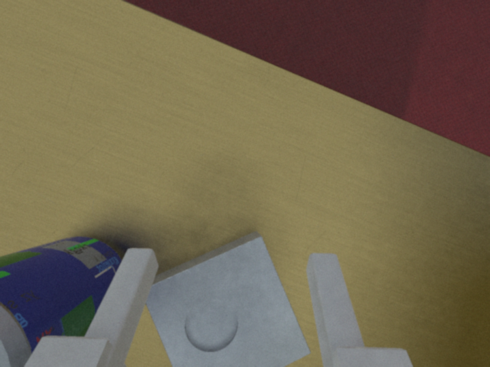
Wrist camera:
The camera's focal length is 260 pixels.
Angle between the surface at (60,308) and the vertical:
0°
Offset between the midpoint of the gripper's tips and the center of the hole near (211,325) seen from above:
59 millimetres
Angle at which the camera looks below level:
84°
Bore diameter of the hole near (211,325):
36 millimetres
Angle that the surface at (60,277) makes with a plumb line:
0°
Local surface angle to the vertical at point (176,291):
90°
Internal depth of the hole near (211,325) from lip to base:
3 millimetres
